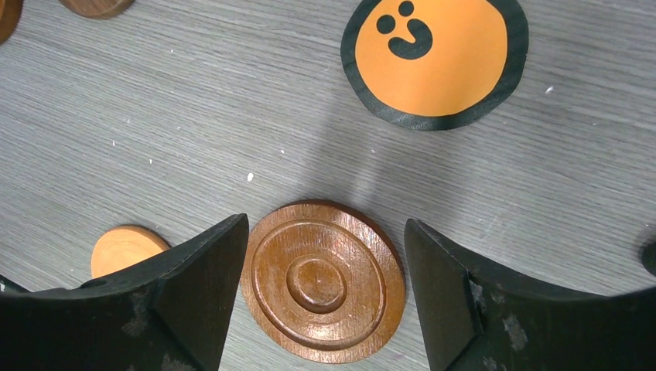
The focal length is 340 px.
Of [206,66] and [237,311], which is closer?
[206,66]

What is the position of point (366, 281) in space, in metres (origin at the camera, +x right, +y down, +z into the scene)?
(0.022, 0.057, 0.200)

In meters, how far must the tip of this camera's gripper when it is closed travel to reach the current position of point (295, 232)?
0.062

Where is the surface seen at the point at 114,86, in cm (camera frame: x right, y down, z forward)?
(-15.3, -7.1, 23.5)

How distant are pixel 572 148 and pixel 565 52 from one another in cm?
4.6

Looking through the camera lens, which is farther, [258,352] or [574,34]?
[258,352]

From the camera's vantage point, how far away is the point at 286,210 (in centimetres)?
20.4

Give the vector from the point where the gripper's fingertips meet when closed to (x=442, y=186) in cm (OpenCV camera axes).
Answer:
(6.5, -1.7, 3.6)

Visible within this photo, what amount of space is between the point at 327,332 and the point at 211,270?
0.436 feet

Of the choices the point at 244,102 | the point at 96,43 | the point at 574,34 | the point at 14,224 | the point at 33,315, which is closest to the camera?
the point at 33,315

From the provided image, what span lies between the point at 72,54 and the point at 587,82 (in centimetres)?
32.3

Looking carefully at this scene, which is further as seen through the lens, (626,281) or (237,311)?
(237,311)

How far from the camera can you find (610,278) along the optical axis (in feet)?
0.562

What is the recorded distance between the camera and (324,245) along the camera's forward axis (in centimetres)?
20.4

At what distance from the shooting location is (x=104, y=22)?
22.6 cm

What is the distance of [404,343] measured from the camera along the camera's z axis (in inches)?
8.36

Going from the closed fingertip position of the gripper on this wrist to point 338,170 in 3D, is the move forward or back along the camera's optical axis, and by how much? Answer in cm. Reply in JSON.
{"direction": "forward", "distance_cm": 5.2}

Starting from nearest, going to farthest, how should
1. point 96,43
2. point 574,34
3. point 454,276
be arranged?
point 454,276 < point 574,34 < point 96,43

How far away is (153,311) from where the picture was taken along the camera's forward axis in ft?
0.239

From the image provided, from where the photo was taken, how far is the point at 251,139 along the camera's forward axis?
0.698 ft

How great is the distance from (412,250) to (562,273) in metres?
0.102

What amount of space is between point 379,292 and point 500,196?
0.087m

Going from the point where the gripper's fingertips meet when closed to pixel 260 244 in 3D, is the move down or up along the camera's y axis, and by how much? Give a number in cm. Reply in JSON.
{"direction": "down", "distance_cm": 2.0}

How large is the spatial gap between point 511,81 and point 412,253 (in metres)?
0.101

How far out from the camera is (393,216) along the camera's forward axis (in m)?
0.197

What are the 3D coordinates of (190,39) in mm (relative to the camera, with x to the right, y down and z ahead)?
(-88, -93, 211)

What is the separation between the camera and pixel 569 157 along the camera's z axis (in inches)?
6.50
